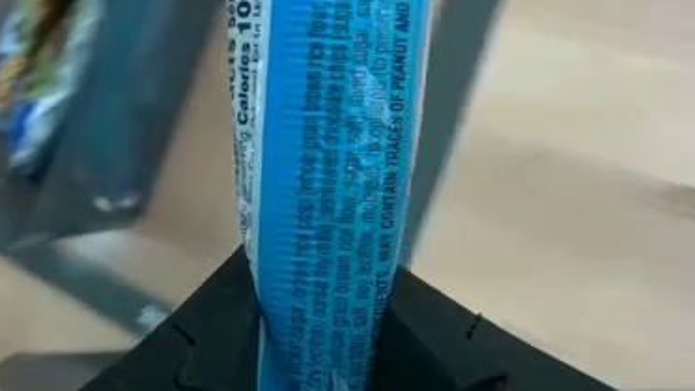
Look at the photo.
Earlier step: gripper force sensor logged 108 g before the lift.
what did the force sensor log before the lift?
It logged 108 g before the lift.
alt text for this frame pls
A blue snack wrapper covered in ingredient text is held up close to the camera above a pale wood-look surface.
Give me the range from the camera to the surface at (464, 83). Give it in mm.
Approximately 272 millimetres.
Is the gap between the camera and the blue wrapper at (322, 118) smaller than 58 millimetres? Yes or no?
No.
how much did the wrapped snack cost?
Can't tell from a photo.
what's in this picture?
A close-up of a packaged snack at a black gripper, with a blurry grey container holding something colourful at the left and a light wood-look surface behind.
